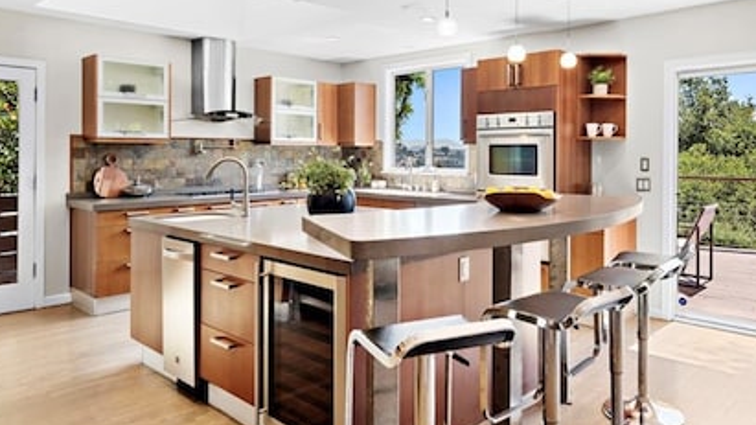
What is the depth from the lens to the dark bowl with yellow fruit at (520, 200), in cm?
238.1
